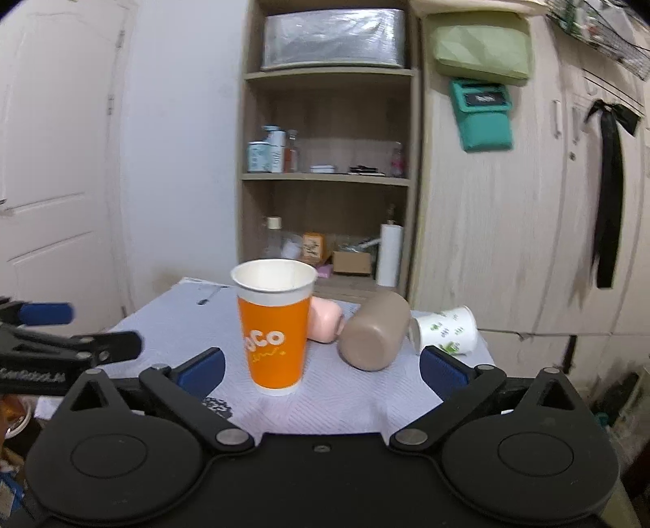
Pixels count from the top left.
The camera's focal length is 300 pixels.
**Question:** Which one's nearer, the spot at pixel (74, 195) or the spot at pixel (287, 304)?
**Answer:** spot at pixel (287, 304)

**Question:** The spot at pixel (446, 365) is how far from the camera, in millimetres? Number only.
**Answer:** 106

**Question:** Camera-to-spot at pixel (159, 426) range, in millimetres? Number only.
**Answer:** 55

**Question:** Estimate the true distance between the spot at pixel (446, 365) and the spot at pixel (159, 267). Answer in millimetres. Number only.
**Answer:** 1553

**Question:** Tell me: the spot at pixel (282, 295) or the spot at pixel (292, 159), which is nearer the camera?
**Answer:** spot at pixel (282, 295)

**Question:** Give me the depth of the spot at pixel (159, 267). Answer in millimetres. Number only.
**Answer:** 1387

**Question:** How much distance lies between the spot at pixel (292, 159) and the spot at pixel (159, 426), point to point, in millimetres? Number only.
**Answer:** 895

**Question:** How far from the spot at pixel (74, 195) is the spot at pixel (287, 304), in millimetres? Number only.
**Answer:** 1343

